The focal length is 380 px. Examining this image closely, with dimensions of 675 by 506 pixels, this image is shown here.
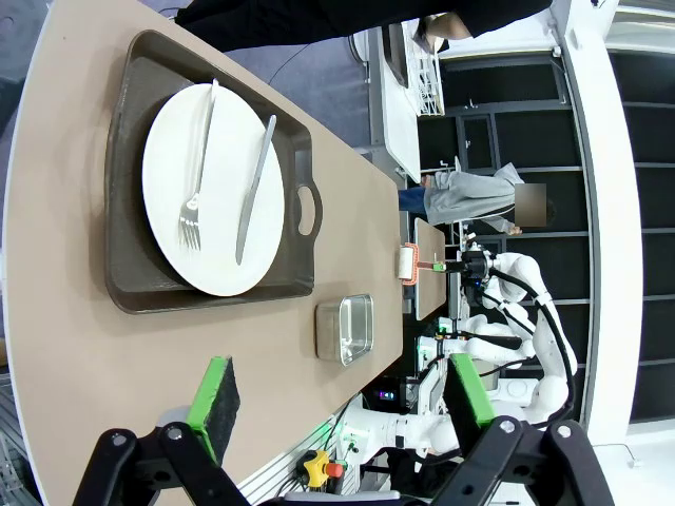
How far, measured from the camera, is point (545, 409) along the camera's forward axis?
0.959 metres

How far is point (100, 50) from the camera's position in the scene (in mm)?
285

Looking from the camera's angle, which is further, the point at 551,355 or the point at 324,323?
the point at 551,355

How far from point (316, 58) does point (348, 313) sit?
7.351 ft

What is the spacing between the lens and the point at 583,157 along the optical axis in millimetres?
3576

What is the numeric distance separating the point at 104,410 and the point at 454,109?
4.787m

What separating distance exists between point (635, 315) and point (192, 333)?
4340 mm

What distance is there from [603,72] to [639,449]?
4.209m

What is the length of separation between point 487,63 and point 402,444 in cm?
462.0

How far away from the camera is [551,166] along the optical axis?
3.843 m

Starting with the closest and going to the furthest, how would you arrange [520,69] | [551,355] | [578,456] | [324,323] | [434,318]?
[578,456], [324,323], [551,355], [434,318], [520,69]

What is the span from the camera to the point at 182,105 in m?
0.377

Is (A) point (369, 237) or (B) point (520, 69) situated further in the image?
(B) point (520, 69)

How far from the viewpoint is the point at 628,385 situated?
123.41 inches

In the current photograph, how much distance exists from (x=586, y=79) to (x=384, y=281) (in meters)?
4.100

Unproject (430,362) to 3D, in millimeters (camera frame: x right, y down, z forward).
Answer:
(582, 639, 2266)

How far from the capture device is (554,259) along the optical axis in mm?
3804

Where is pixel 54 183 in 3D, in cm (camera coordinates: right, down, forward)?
(-23.9, -6.3, 25.9)

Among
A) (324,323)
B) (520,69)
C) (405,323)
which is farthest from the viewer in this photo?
(520,69)

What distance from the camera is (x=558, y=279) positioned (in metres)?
3.772

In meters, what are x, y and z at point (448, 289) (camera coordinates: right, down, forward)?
(0.952, 0.260, 3.160)

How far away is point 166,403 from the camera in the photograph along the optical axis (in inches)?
14.46

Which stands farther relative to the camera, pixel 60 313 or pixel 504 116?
pixel 504 116
